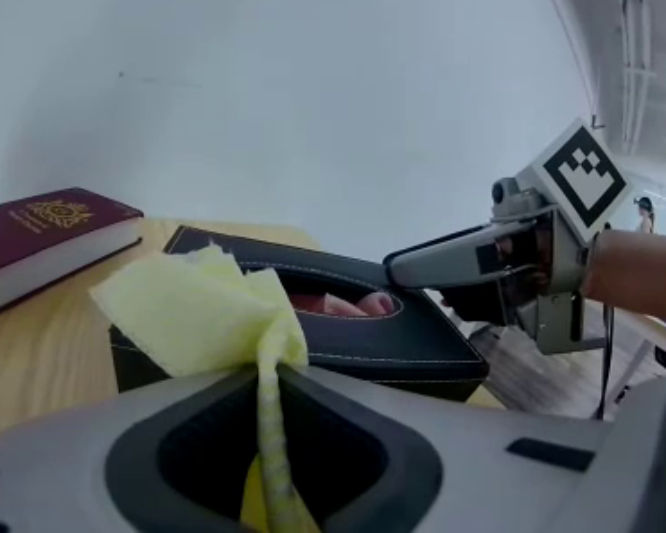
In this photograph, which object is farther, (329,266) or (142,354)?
(329,266)

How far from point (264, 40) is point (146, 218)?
0.378 m

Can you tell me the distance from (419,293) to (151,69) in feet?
1.529

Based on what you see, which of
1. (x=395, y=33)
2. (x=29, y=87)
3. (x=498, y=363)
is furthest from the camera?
(x=498, y=363)

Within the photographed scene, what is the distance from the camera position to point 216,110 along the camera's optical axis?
0.376m

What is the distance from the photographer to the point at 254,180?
1.555 feet

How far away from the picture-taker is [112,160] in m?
0.307

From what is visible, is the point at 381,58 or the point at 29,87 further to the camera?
the point at 381,58

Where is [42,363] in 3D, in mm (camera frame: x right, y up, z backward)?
(-206, -82, -125)

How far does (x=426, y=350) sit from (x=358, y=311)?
0.048 m

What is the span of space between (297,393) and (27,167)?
486mm

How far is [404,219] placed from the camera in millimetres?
791

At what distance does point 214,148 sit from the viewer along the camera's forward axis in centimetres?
40.3

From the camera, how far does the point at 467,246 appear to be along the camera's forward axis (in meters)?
0.184

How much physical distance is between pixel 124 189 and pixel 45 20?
0.302 m

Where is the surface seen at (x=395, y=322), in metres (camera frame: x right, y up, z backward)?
(0.039, -0.034, -0.173)

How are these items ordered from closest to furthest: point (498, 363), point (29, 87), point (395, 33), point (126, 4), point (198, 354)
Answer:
point (198, 354) → point (29, 87) → point (126, 4) → point (395, 33) → point (498, 363)

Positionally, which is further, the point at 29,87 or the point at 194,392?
the point at 29,87

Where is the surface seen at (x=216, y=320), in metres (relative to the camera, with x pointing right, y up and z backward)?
(-0.046, -0.023, -0.103)

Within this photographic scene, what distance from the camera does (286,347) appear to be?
111 millimetres

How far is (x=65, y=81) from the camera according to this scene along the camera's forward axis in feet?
0.693

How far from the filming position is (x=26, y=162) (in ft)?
0.713

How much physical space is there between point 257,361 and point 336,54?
0.578 m
